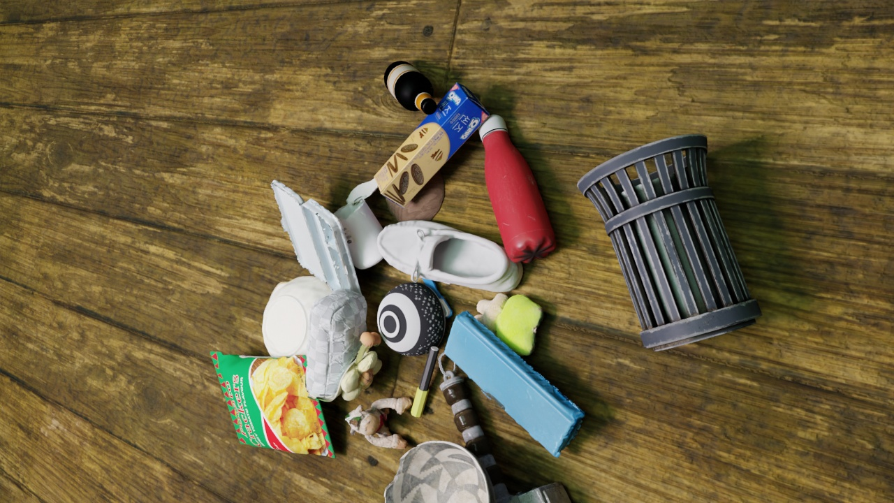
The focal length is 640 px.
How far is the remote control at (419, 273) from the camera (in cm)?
106.8
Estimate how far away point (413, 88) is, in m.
1.00
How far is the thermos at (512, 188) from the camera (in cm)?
96.0
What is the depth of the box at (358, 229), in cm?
111.1
